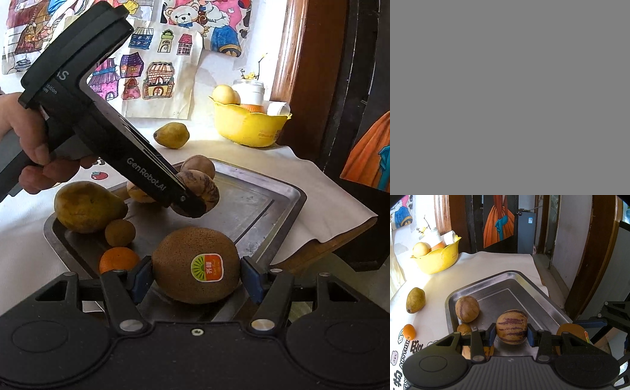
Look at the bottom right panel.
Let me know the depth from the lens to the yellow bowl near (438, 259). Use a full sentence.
The yellow bowl near (438, 259) is at a depth of 0.287 m.
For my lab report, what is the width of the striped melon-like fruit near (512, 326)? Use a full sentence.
The striped melon-like fruit near (512, 326) measures 0.040 m across.
